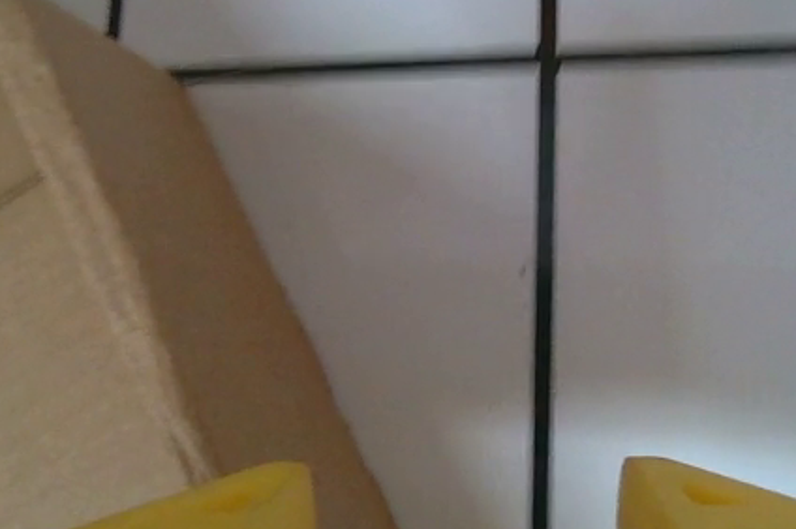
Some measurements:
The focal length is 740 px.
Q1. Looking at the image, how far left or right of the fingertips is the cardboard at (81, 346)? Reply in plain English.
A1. Lining my fingers up with the cardboard at (81, 346) takes a sideways move of 3.3 inches left.

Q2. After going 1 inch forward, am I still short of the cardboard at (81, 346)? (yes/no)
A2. Yes

